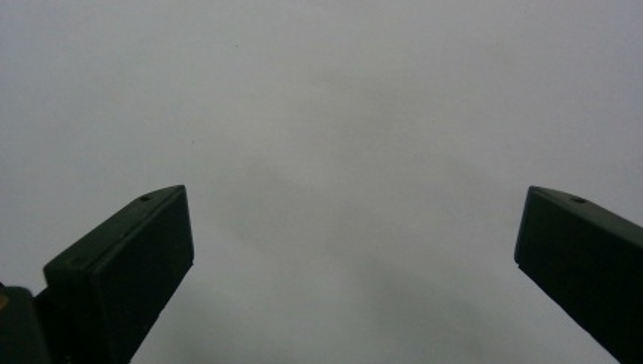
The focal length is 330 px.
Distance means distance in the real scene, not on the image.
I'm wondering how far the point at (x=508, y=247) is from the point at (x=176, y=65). About 22.2 cm
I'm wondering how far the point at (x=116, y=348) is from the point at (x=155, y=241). About 2.2 cm
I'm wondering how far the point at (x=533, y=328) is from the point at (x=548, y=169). About 7.7 cm
